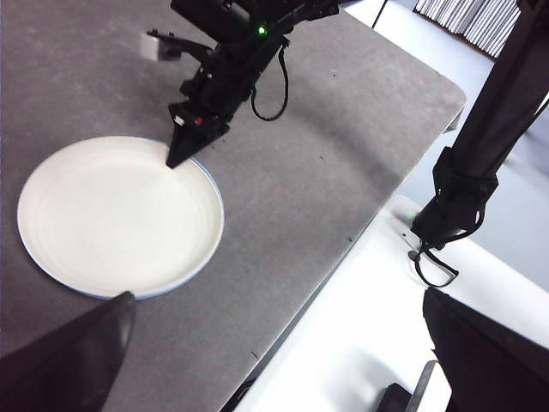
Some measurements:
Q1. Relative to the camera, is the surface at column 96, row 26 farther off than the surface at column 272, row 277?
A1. yep

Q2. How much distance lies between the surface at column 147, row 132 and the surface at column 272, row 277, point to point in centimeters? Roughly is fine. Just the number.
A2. 29

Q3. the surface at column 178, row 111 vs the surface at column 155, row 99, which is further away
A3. surface at column 155, row 99

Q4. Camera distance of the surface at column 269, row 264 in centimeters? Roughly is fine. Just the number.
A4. 50

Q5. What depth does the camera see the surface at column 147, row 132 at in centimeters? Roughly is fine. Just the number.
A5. 58

